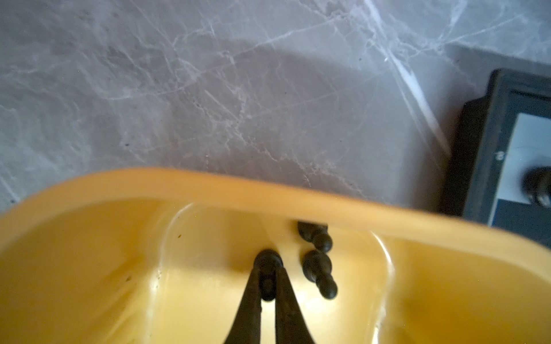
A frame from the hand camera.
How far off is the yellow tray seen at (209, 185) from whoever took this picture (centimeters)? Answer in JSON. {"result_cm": 3.8}
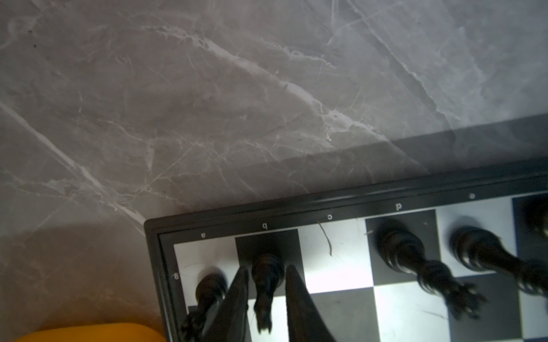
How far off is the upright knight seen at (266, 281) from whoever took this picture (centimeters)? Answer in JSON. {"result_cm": 9.0}
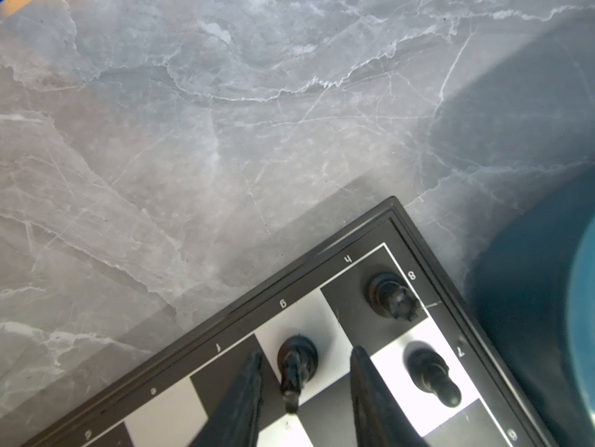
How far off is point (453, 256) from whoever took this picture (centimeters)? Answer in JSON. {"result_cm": 12.8}
